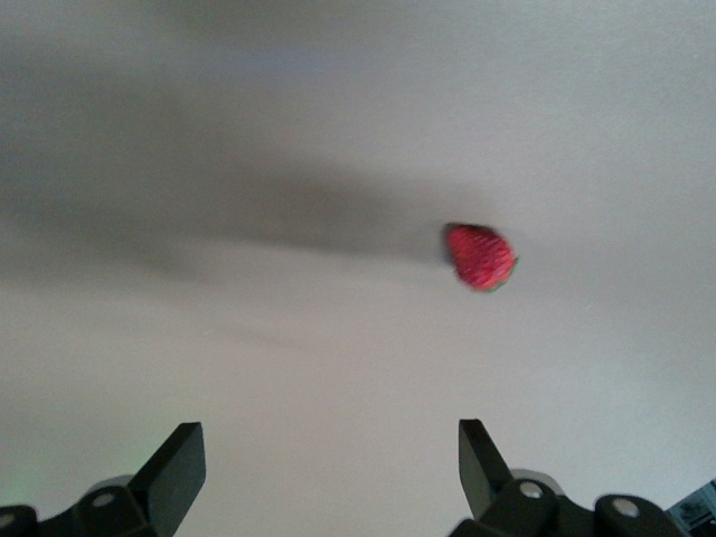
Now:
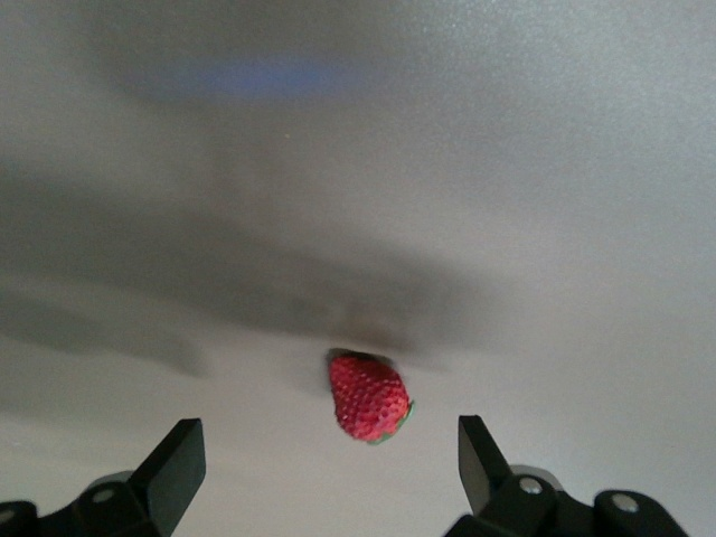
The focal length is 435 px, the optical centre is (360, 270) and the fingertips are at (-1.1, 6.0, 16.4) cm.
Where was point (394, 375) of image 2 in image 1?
[500, 236]
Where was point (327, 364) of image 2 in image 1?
[445, 235]
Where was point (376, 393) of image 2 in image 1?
[489, 249]
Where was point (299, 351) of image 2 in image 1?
[421, 229]
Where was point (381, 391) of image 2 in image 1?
[493, 247]
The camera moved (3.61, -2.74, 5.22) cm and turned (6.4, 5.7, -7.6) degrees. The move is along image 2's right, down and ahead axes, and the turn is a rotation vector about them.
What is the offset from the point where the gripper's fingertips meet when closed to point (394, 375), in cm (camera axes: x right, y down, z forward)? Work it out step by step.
In image 1: (500, 236)
Lens distortion: small
With the camera's turn undone = (500, 236) rotated by (-6.4, -5.7, 7.6) degrees = (454, 300)
Shift in y = 300 - 375 = -75 px
Pixels from centre = 300 - 270 = 30 px
Depth = (focal length × move down - pixels from centre × move ahead) / shift = (435 × (-2.74) - 30 × 5.22) / (-75) = (-1191.9 - 156.6) / (-75) = -1348.5 / (-75) = 18.0 cm
Right of the camera = (x - centre x) × depth / focal length = (394 - 360) × 18.0 / 435 = 1.4 cm
Down from the camera = (y - centre y) × depth / focal length = (375 - 270) × 18.0 / 435 = 4.3 cm
Offset = (right, down, depth) - fingertips = (1.4, 4.3, 18.0) - (-1.1, 6.0, 16.4) = (2.5, -1.7, 1.6) cm
Between the fingers? no
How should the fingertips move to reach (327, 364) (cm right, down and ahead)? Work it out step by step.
In image 1: (445, 235)
Lens distortion: small
With the camera's turn undone = (445, 235) rotated by (-6.4, -5.7, 7.6) degrees = (401, 292)
Shift in x = 401 - 327 = 74 px
Pixels from centre = 401 - 360 = 41 px
Depth = (focal length × move right - pixels from centre × move ahead) / shift = (435 × 3.61 - 41 × 5.22) / 74 = (1570.35 - 214.02) / 74 = 1356.33 / 74 = 18.3 cm
Right of the camera = (x - centre x) × depth / focal length = (327 - 360) × 18.3 / 435 = -1.4 cm
Down from the camera = (y - centre y) × depth / focal length = (364 - 270) × 18.3 / 435 = 4.0 cm
Offset = (right, down, depth) - fingertips = (-1.4, 4.0, 18.3) - (-1.1, 6.0, 16.4) = (-0.3, -2.0, 1.9) cm
Between the fingers? no
